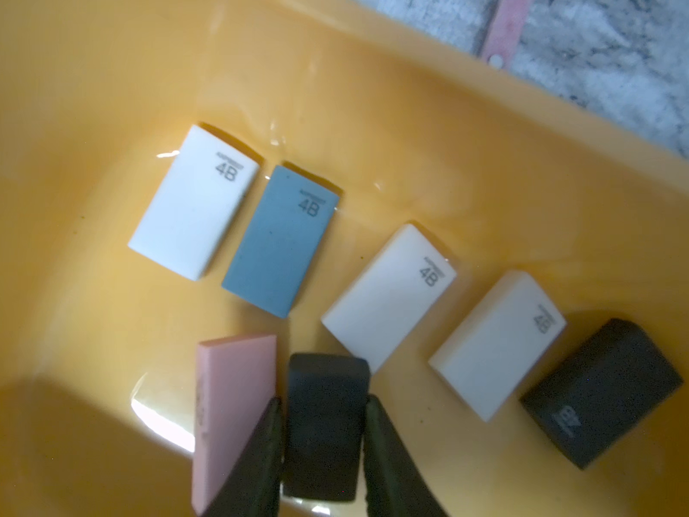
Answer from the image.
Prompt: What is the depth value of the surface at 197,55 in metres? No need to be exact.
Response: around 0.08 m

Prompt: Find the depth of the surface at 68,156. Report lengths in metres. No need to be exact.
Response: around 0.08 m

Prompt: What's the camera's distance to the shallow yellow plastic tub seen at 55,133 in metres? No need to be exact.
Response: around 0.08 m

